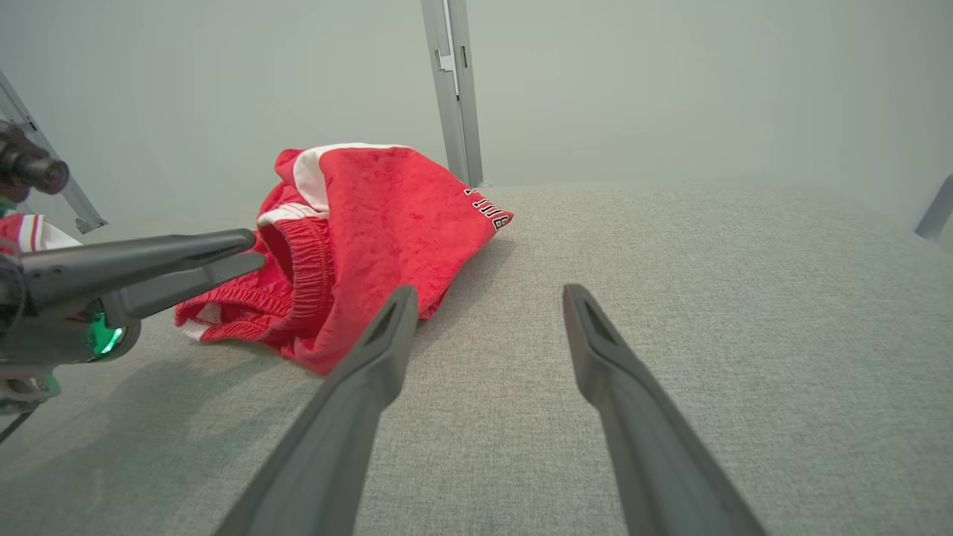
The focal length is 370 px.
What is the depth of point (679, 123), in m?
0.69
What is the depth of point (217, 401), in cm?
23.1
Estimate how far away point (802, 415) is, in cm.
18.4
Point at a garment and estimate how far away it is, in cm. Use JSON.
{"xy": [375, 225], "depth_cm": 23.3}
